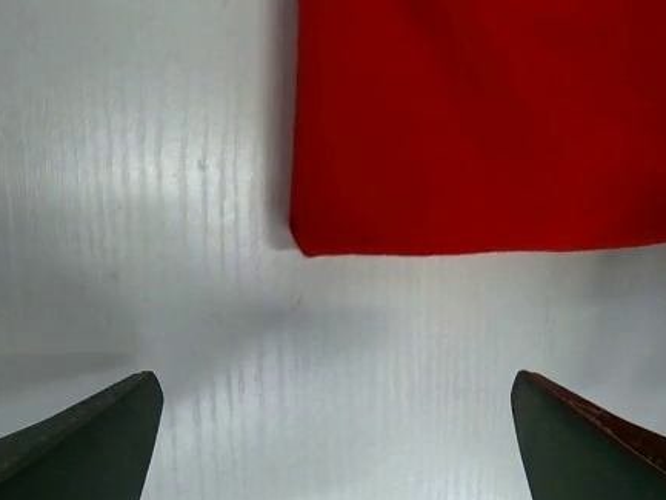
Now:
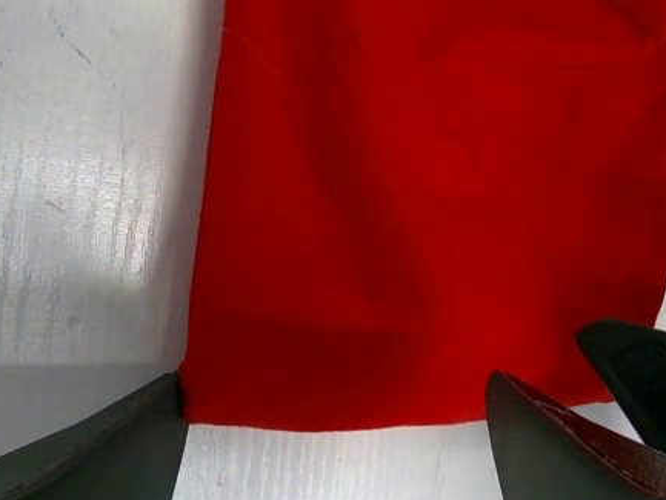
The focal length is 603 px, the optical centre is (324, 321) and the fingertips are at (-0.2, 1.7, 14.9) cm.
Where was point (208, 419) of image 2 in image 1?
[319, 250]
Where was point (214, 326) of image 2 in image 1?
[317, 163]
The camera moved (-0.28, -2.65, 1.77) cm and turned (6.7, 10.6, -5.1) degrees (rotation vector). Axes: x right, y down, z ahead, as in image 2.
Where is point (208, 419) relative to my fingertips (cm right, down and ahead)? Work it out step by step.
Match in image 1: (319, 250)
Lens distortion: small
Corrected for the turn = (319, 250) rotated by (-6.7, -10.6, 5.1) degrees = (210, 315)
Shift in y = 315 - 419 = -104 px
Pixels from centre = 315 - 321 = -6 px
Depth = (focal length × move down - pixels from centre × move ahead) / shift = (603 × (-2.65) - (-6) × 1.77) / (-104) = (-1597.95 - (-10.62)) / (-104) = -1587.33 / (-104) = 15.3 cm
Right of the camera = (x - centre x) × depth / focal length = (208 - 324) × 15.3 / 603 = -2.9 cm
Down from the camera = (y - centre y) × depth / focal length = (419 - 321) × 15.3 / 603 = 2.5 cm
From the fingertips = (right, down, depth) - fingertips = (-2.9, 2.5, 15.3) - (-0.2, 1.7, 14.9) = (-2.7, 0.8, 0.4) cm
Would closing now pinch that exact spot? maybe
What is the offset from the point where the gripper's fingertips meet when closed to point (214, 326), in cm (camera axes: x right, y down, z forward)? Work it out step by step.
Match in image 1: (317, 163)
Lens distortion: small
Corrected for the turn = (317, 163) rotated by (-6.7, -10.6, 5.1) degrees = (216, 230)
Shift in y = 230 - 326 = -96 px
Pixels from centre = 230 - 321 = -91 px
Depth = (focal length × move down - pixels from centre × move ahead) / shift = (603 × (-2.65) - (-91) × 1.77) / (-96) = (-1597.95 - (-161.07)) / (-96) = -1436.88 / (-96) = 15.0 cm
Right of the camera = (x - centre x) × depth / focal length = (214 - 324) × 15.0 / 603 = -2.7 cm
Down from the camera = (y - centre y) × depth / focal length = (326 - 321) × 15.0 / 603 = 0.1 cm
From the fingertips = (right, down, depth) - fingertips = (-2.7, 0.1, 15.0) - (-0.2, 1.7, 14.9) = (-2.5, -1.6, 0.1) cm
Would closing now pinch that exact spot? maybe
